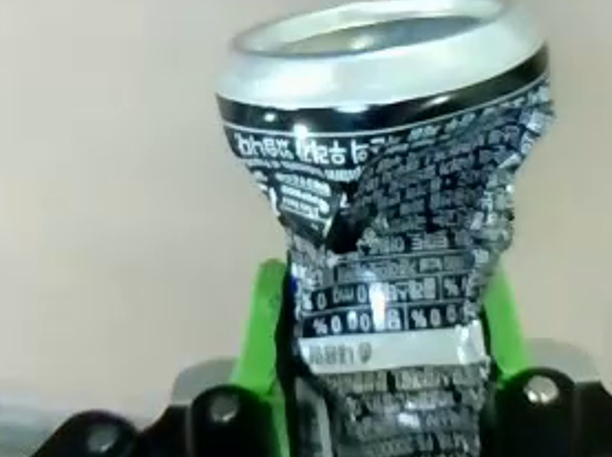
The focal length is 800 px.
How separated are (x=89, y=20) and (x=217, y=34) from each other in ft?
0.17

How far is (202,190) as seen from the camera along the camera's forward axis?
0.31 meters

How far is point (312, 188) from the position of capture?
0.12 metres

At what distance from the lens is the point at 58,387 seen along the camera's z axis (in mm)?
349

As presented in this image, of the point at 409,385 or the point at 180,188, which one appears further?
the point at 180,188

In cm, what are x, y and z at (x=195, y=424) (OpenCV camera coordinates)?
(-1.6, 2.8, 11.3)

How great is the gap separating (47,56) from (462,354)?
0.24 m

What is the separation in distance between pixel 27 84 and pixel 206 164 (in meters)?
0.08

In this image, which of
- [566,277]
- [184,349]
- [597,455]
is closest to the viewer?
[597,455]

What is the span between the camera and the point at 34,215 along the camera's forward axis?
325 millimetres

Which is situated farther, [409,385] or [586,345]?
[586,345]

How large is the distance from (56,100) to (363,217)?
225 mm

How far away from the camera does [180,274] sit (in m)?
0.32

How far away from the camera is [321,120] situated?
0.355 ft

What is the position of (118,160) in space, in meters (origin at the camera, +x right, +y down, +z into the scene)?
(-0.074, -0.026, 0.311)

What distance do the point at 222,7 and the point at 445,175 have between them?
19.4 centimetres

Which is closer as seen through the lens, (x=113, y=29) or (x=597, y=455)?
(x=597, y=455)

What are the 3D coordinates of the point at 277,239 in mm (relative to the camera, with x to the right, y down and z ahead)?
(-11, 4, 310)

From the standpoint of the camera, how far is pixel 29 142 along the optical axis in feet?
1.04

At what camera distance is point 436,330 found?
12.4 cm

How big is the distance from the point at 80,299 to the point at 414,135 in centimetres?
25.4

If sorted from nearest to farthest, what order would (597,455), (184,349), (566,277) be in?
1. (597,455)
2. (566,277)
3. (184,349)

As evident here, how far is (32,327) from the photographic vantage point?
0.34 m
